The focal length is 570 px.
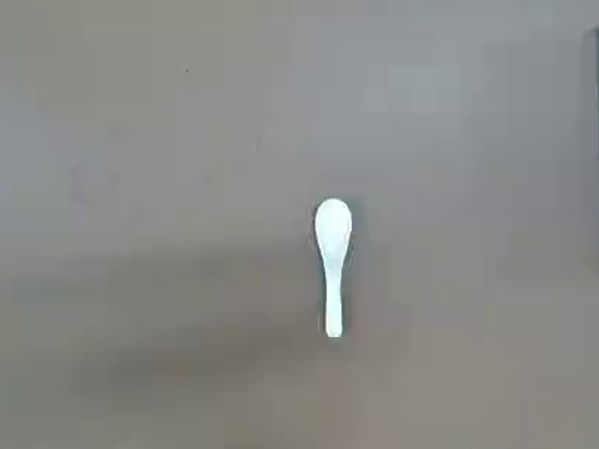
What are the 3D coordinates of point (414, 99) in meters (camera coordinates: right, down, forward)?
(0.114, -0.123, 0.563)

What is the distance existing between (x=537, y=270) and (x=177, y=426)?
0.421 metres

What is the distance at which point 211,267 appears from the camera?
0.600m

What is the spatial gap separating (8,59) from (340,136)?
1.101ft

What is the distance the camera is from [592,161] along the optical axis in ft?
1.816

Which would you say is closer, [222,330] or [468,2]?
[468,2]

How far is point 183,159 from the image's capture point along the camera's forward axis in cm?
58.9

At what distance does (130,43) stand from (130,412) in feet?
1.263

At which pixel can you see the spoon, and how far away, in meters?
(333, 267), 0.579 meters

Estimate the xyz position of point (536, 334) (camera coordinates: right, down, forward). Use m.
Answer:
(0.250, 0.116, 0.578)

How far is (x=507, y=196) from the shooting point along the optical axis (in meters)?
0.565

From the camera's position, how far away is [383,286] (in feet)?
1.927

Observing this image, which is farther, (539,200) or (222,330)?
(222,330)

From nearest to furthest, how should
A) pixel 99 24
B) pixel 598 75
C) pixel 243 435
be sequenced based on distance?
pixel 598 75 < pixel 99 24 < pixel 243 435

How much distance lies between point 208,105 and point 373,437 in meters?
0.390

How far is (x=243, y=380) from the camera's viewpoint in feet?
2.003

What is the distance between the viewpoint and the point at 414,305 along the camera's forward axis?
0.587 metres

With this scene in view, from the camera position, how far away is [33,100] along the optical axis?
23.37 inches
